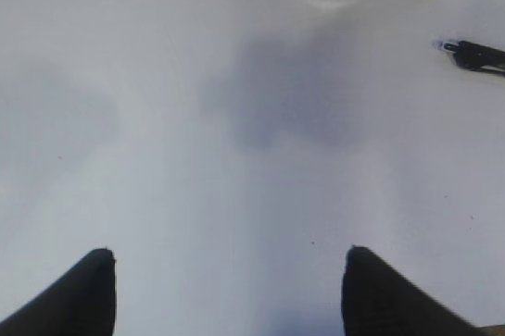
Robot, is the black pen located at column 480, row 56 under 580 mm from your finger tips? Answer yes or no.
yes
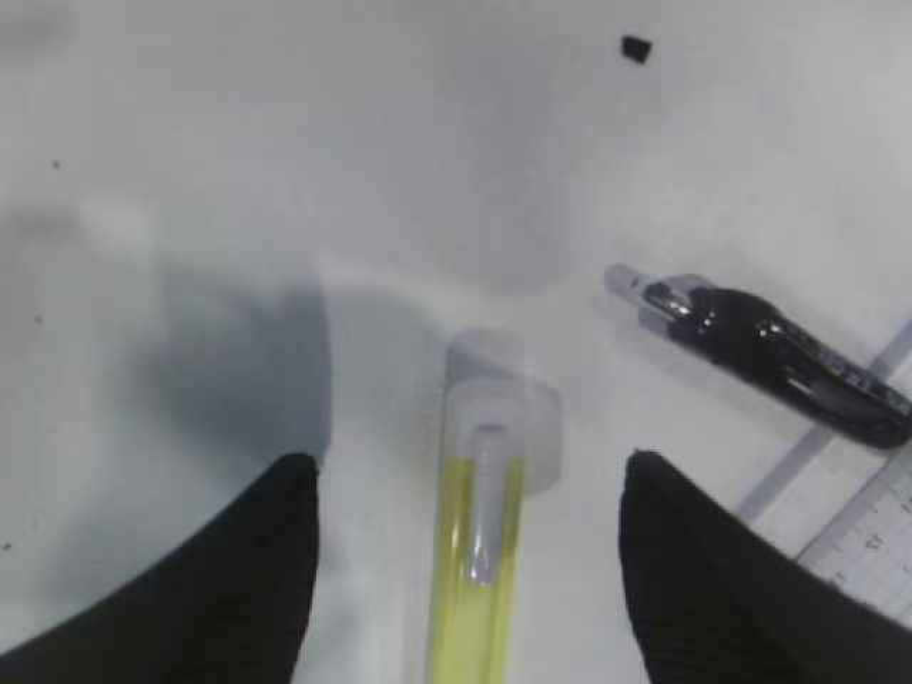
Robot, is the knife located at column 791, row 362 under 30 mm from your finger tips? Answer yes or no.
no
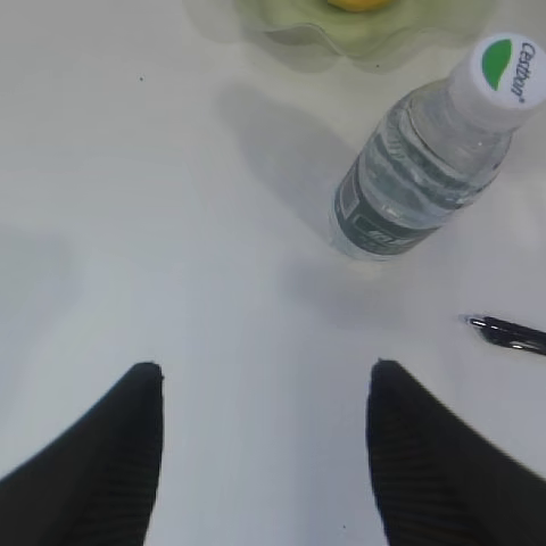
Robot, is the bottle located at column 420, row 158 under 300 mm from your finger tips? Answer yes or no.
yes
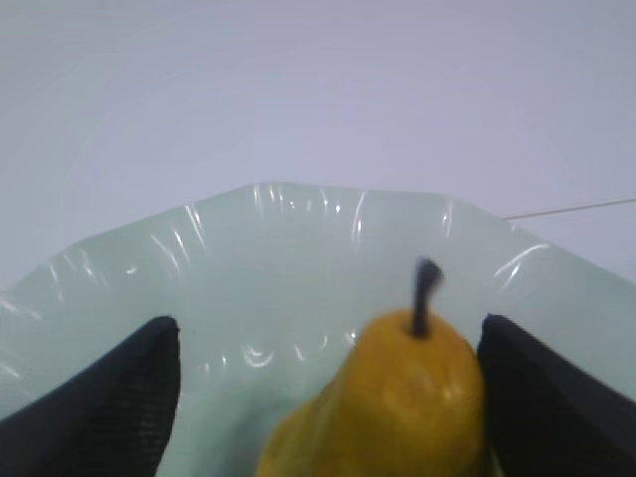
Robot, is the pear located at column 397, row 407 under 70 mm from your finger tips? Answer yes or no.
yes
